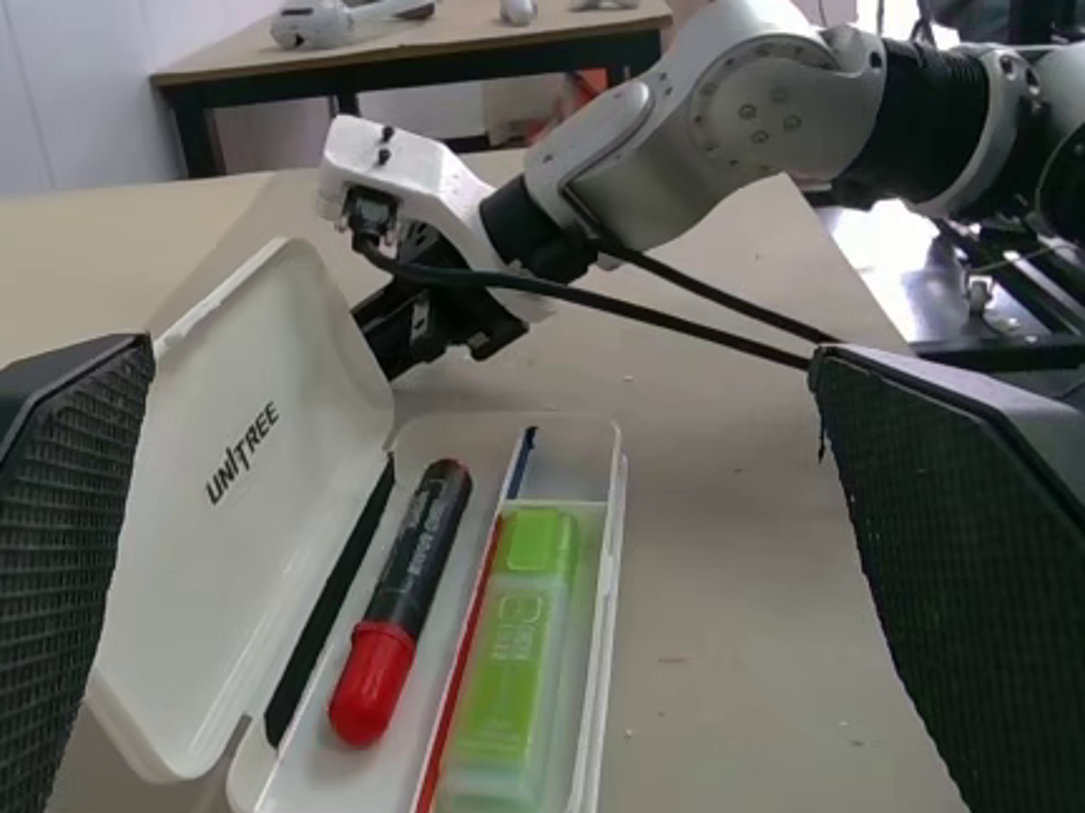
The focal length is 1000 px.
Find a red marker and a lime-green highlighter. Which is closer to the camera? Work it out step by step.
Red marker: pixel (385, 636), depth ≈ 26.7 cm
Lime-green highlighter: pixel (498, 749), depth ≈ 22.9 cm
Comparison: 22.9 < 26.7
Closer: lime-green highlighter
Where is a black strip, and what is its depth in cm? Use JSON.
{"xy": [297, 673], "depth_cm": 27.0}
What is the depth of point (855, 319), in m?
0.402
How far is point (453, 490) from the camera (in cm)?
32.9
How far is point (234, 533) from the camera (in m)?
0.284
